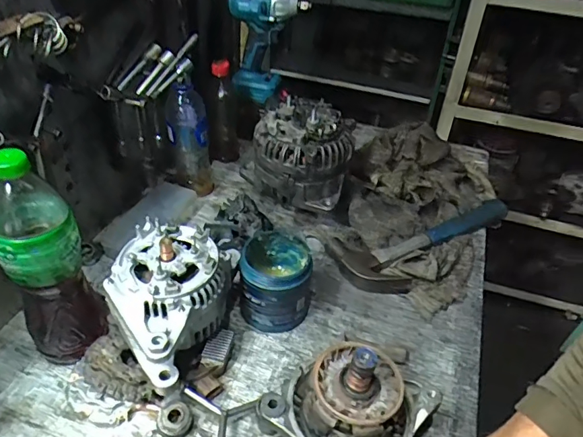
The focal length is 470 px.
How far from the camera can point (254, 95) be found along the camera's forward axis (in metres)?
0.949

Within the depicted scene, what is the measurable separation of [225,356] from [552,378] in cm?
35.0

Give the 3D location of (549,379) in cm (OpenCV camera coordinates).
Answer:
(19.8, 12.4, 36.5)

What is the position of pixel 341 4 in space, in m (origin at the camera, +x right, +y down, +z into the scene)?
(0.191, -0.817, 1.809)

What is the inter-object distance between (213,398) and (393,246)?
35.9 cm

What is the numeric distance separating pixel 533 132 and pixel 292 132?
101.7 cm

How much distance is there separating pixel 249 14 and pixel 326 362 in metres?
0.651

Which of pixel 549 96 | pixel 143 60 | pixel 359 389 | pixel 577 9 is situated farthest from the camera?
pixel 549 96

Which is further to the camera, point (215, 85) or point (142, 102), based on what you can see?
point (215, 85)

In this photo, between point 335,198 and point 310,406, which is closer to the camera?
point 310,406

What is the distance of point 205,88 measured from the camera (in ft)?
2.785

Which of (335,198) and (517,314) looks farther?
(517,314)

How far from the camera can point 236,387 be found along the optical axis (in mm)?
565

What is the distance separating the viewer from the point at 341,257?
725 mm

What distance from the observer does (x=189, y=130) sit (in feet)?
2.511

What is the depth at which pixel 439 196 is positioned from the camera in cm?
84.4

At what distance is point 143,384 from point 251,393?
0.123 m

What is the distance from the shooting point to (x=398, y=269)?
71.1cm

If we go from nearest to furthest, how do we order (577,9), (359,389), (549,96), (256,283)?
(359,389) → (256,283) → (577,9) → (549,96)

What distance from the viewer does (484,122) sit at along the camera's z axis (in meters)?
1.536

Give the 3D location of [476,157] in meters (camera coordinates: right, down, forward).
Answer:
(0.396, -0.130, 1.013)

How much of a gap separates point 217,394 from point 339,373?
0.537 feet

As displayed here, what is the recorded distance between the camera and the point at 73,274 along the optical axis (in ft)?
1.679
